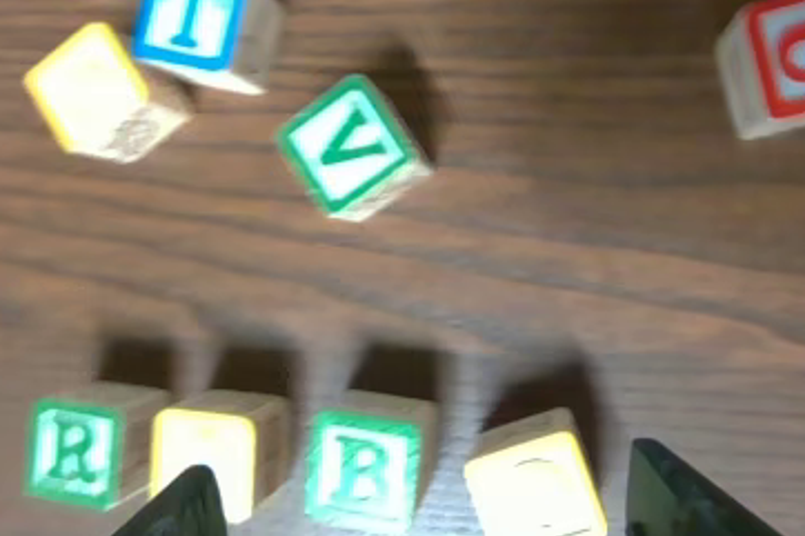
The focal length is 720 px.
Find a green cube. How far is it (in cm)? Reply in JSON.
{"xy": [354, 156], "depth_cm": 19.8}
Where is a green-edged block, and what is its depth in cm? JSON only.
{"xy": [78, 430], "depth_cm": 21.5}
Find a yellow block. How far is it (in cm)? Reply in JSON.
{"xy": [528, 470], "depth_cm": 18.8}
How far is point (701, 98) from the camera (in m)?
0.208
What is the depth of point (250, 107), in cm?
23.6
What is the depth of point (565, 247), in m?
0.216
